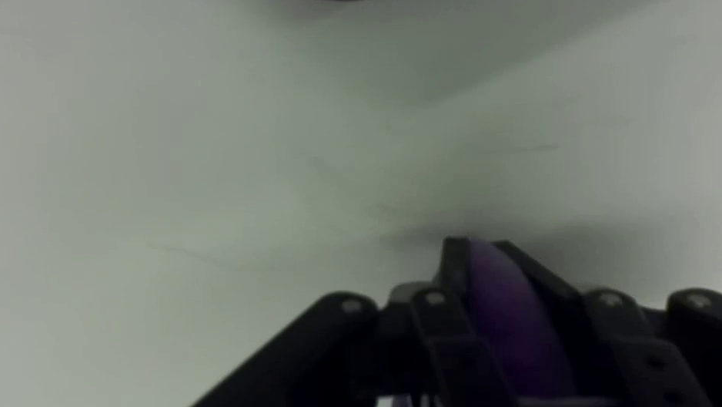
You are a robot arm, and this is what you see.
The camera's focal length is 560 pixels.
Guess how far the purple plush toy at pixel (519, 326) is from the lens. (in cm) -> The purple plush toy at pixel (519, 326) sits about 12.3cm away.
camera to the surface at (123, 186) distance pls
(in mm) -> 201mm.
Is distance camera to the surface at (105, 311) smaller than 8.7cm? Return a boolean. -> False
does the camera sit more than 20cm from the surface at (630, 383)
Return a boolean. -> False
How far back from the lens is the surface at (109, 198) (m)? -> I'd say 0.203m.
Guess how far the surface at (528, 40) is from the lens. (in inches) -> 6.5in.
